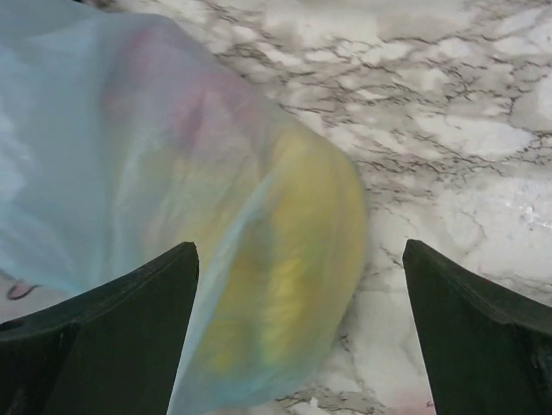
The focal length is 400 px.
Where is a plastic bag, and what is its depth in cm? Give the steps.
Pixel: (136, 149)
Endpoints: (65, 292), (233, 73)
Size in the image = √((233 − 65)² + (292 − 73)²) = 276 px
Physical size ≈ 15.0 cm
Distance from the camera = focal length × physical size / size in the image = 400 × 15.0 / 276 = 21.7 cm
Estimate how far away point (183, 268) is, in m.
0.132
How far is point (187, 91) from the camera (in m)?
0.224
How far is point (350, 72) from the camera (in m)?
0.291
